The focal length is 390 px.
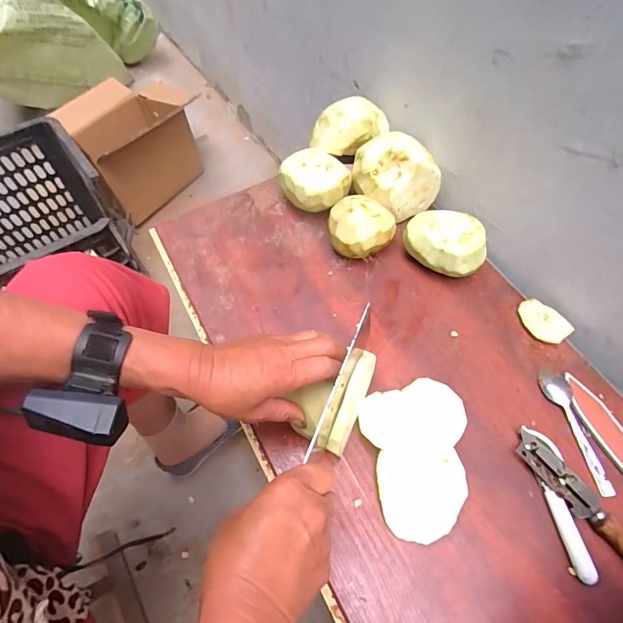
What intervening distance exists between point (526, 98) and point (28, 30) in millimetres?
1262

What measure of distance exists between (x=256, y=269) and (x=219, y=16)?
2.666 ft

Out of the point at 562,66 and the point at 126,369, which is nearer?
the point at 126,369

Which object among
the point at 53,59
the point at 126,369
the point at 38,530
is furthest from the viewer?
the point at 53,59

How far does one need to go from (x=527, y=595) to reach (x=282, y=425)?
0.289m

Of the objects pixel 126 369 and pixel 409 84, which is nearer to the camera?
pixel 126 369

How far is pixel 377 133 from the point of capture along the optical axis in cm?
56.5

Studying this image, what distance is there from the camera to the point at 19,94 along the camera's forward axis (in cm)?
109.8

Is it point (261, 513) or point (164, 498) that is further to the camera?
point (164, 498)

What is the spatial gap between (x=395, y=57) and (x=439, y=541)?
0.602m

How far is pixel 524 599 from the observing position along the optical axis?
37.0 cm

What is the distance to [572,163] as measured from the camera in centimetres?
40.8

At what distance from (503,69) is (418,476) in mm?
446

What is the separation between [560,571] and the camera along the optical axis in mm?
379

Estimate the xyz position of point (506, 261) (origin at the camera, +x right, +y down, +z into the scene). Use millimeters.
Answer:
(271, -69, 538)

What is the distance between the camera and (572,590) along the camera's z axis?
1.215ft

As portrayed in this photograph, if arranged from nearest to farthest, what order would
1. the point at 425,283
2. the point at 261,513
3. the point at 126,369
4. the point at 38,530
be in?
the point at 261,513, the point at 126,369, the point at 38,530, the point at 425,283

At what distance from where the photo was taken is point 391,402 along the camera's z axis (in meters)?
0.439

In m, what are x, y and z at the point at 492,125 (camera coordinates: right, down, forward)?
(0.216, -0.222, 0.461)

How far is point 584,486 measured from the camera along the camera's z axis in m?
0.405

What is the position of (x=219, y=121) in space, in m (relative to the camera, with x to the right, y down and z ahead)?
(-0.279, -0.575, 1.170)

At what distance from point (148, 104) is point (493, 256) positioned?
910 millimetres

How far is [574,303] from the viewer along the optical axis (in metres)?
0.483
